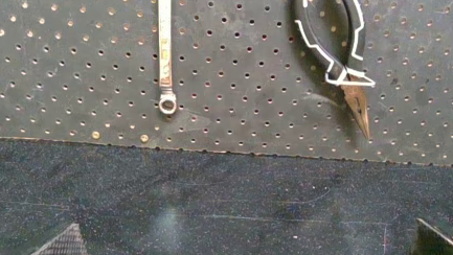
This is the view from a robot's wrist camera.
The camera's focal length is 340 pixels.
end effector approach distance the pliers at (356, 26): 249 mm
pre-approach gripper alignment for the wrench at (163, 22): 78 mm left; 14 mm up
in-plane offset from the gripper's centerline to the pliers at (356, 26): 101 mm right; 11 mm up
